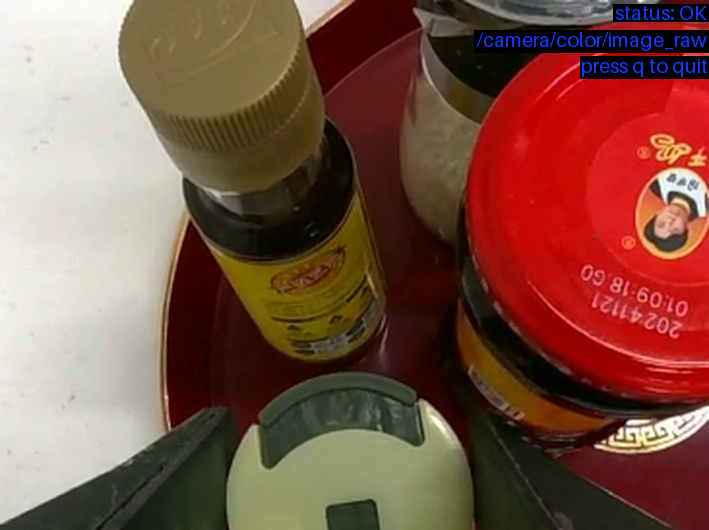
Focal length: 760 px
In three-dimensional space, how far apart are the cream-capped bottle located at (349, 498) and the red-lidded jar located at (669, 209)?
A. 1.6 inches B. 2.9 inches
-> B
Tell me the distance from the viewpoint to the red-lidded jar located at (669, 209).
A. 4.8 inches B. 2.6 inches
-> A
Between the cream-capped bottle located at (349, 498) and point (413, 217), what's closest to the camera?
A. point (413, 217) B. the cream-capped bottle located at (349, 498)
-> B
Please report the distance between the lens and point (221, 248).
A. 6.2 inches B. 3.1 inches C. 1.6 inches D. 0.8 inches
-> A
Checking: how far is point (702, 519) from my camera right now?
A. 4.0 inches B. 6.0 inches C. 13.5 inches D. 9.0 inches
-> D
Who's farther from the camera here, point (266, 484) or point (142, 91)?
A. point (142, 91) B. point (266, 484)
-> B
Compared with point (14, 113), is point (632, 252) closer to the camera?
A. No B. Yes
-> B
